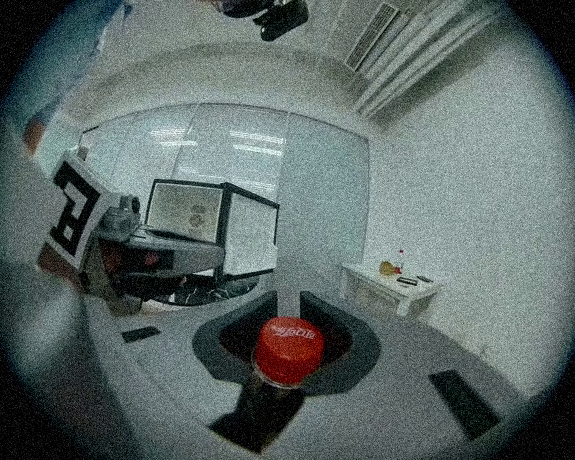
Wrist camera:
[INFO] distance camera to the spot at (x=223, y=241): 0.6 meters
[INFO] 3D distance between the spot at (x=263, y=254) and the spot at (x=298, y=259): 0.6 meters
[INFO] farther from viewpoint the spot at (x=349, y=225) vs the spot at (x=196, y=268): the spot at (x=349, y=225)
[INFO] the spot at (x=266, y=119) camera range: 1.2 meters
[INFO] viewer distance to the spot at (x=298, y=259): 1.3 meters
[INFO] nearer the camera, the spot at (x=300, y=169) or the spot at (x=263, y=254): the spot at (x=263, y=254)
